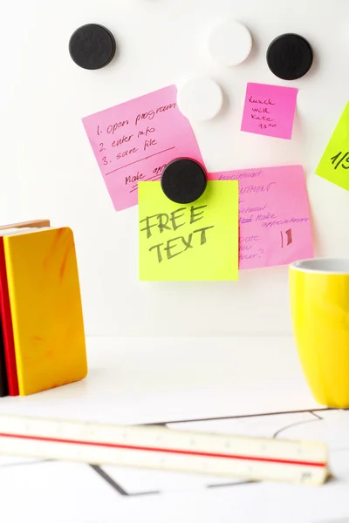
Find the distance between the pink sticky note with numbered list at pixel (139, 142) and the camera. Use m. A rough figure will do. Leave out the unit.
0.80

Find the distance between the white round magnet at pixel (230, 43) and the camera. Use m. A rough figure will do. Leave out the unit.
0.78

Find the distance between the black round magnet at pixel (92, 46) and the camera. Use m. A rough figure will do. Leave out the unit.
0.79

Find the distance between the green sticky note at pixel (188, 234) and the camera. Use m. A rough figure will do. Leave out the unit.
0.80

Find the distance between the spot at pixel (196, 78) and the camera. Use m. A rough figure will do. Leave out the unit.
0.78

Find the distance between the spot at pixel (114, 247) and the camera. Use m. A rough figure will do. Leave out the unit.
0.82

